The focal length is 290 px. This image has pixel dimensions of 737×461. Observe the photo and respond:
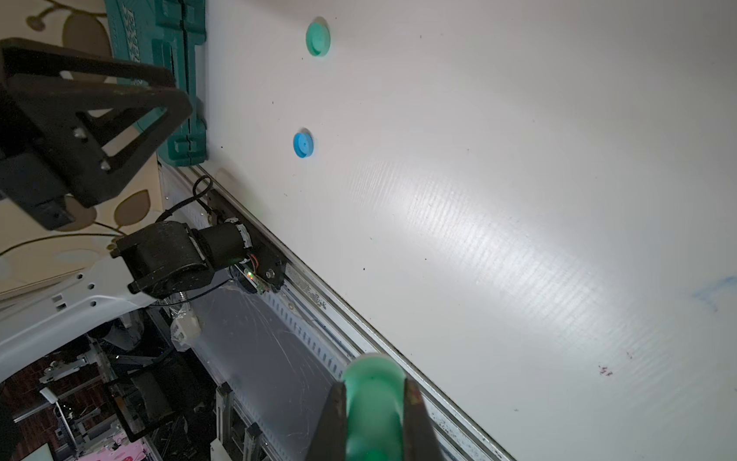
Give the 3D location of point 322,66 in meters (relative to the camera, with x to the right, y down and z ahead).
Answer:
(-0.042, -0.144, 0.279)

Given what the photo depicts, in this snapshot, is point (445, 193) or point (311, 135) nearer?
point (445, 193)

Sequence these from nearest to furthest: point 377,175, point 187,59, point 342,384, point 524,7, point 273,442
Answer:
point 342,384, point 524,7, point 377,175, point 187,59, point 273,442

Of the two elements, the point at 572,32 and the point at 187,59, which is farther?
the point at 187,59

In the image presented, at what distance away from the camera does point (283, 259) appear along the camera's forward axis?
16.13 inches

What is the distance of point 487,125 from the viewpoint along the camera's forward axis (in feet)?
0.686

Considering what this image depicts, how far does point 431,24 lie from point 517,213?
14.2 cm

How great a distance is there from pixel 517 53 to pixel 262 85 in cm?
26.5

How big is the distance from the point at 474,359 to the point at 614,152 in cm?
19.0

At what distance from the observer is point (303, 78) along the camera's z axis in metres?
0.297

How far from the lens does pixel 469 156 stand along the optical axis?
223 mm

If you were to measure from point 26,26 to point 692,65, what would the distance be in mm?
709

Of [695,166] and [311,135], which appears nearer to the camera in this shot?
[695,166]

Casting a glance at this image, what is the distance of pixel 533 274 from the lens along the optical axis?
0.717 ft

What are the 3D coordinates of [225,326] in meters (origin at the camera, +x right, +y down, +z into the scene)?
(-0.296, 0.187, 0.612)

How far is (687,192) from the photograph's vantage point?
158 millimetres

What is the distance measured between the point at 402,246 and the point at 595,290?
0.151 metres

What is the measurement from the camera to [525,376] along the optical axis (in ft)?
0.803

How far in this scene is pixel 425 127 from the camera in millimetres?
236

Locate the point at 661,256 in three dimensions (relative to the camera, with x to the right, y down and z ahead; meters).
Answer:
(0.177, 0.015, 0.172)

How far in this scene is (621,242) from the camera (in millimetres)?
182

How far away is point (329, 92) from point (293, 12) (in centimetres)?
7.8

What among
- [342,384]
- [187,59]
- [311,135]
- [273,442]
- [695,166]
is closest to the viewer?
[342,384]
